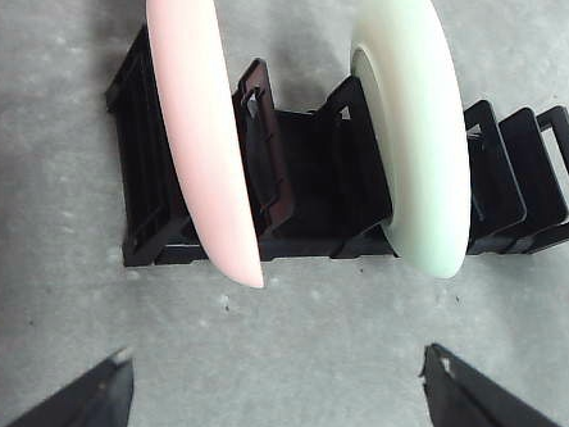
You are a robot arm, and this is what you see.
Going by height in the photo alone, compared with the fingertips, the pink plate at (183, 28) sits higher.
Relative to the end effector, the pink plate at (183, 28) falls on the left.
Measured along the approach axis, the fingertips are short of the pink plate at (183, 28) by 0.13 m.
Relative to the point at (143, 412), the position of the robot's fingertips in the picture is higher.
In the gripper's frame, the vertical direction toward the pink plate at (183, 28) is up.
